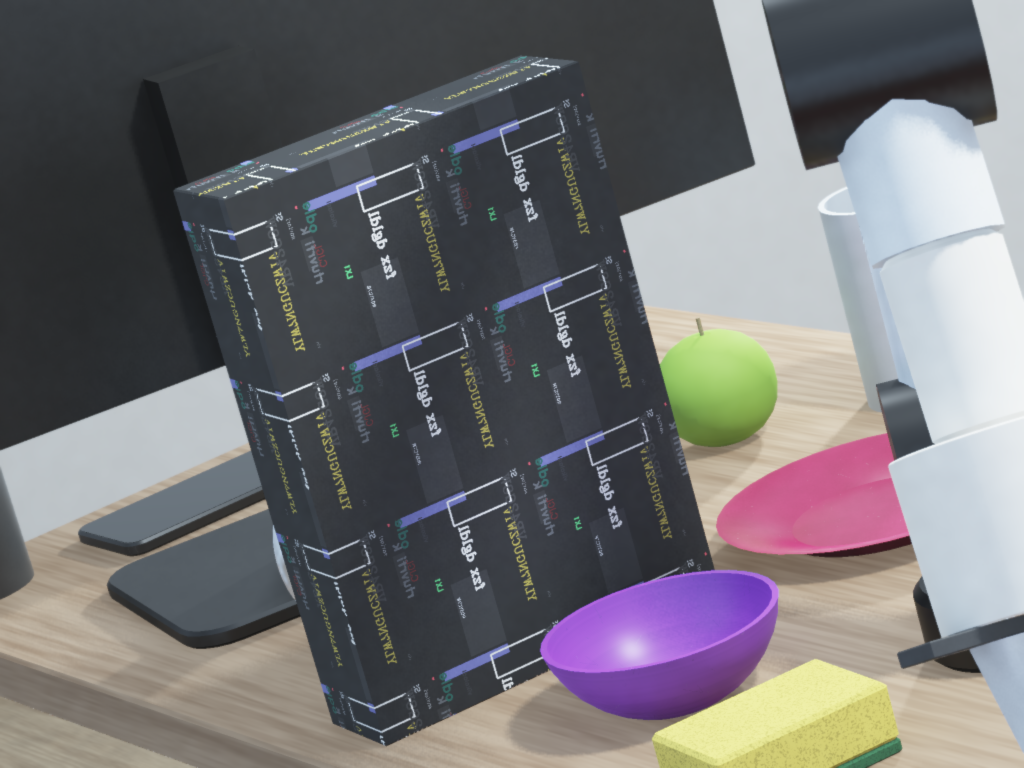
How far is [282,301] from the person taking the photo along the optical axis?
1.838 metres

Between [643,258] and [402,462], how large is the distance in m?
2.683

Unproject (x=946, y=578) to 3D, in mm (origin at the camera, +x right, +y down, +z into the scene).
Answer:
(148, 66, 1381)

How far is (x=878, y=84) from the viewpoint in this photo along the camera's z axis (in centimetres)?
139.1

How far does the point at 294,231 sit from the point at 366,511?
0.136m

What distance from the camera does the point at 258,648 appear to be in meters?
2.076

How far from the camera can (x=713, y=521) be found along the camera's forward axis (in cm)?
207.6

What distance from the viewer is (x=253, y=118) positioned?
2.110 meters

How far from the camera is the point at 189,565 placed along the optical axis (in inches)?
86.95

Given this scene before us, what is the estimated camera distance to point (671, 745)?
5.624 feet

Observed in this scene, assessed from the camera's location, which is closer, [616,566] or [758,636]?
[758,636]

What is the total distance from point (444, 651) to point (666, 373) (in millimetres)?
323

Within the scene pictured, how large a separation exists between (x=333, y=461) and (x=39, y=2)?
1.176 feet

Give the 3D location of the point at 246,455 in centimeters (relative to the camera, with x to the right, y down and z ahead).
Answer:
(-15.7, 4.2, 239.1)

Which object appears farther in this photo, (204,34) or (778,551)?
(204,34)

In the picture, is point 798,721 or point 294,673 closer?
point 798,721

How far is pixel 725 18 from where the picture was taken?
14.717ft

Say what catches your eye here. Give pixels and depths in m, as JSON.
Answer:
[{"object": "bowl", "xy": [662, 632], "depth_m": 1.890}, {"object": "box", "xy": [445, 387], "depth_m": 1.885}]
